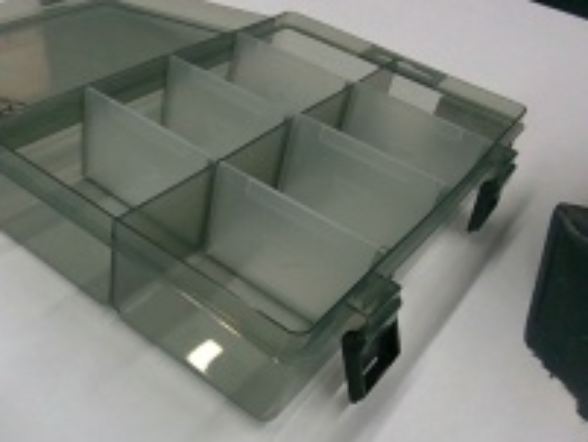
**Question:** Where along the depth axis is point 533,381, counting from the camera? A rough figure will do.
**Answer:** 23 cm.

**Question:** Quick sanity check: point 291,215 more than 50 cm out from the camera?
**Answer:** No.

**Question:** Which one is deeper in the image, point 419,279 or point 121,267?
**Answer:** Point 419,279.

**Question:** Camera-to-point 74,434 range? A rough figure will do.
**Answer:** 17 cm.

**Question:** Does point 229,425 sit beyond the 40 cm mark from the camera?
**Answer:** No.

